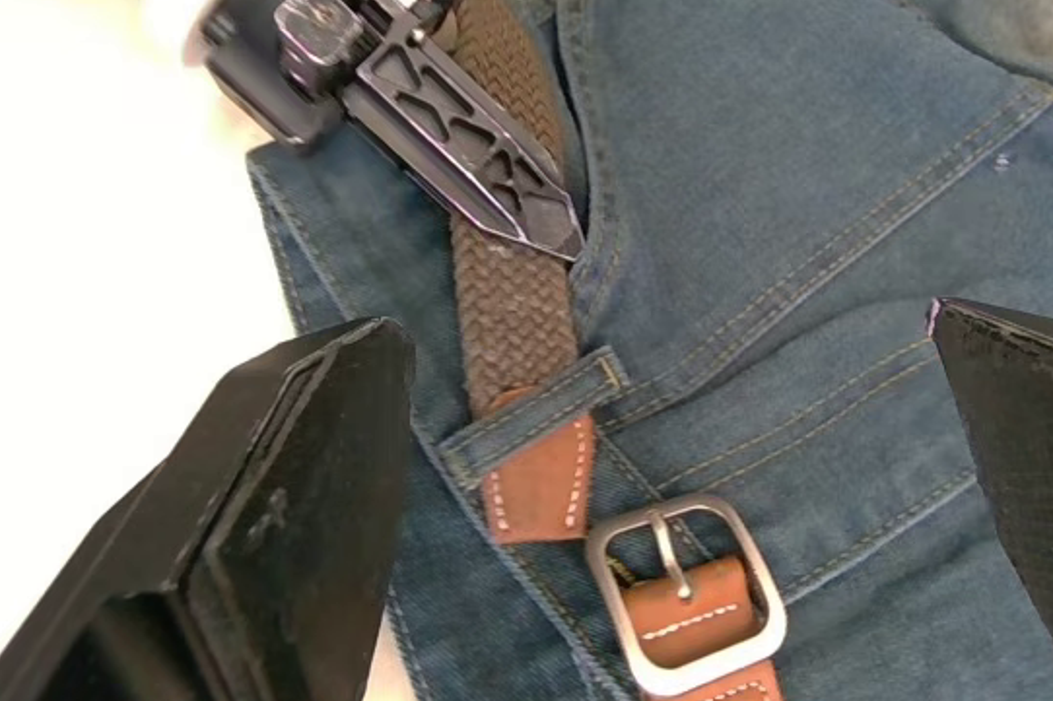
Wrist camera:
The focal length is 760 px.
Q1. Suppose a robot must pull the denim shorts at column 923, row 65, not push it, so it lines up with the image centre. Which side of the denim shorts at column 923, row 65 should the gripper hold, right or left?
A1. left

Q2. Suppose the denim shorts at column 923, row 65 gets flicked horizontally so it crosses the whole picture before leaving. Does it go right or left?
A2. left

